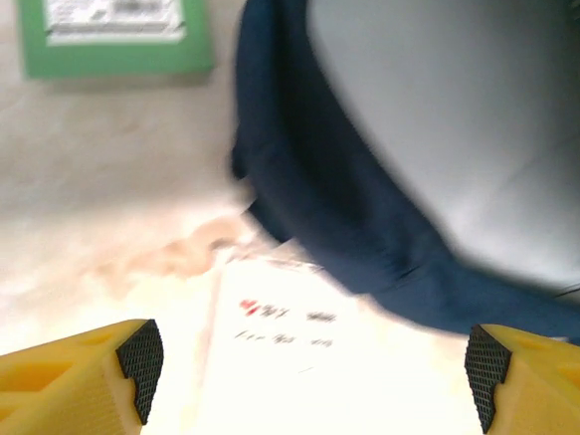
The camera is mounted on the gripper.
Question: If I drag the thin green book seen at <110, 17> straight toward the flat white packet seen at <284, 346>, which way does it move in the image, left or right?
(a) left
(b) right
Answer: (b)

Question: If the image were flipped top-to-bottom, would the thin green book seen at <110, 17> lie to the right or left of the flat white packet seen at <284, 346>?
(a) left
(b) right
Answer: (a)

